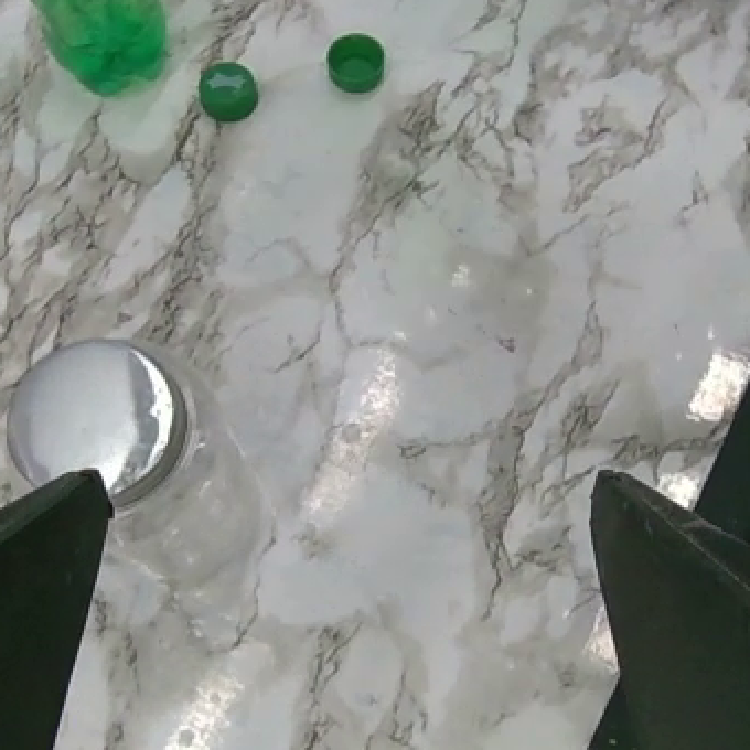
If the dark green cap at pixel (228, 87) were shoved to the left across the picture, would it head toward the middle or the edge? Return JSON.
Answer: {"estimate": "the edge"}
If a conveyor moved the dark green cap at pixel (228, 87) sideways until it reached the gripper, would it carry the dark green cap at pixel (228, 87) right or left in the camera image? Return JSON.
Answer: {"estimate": "right"}
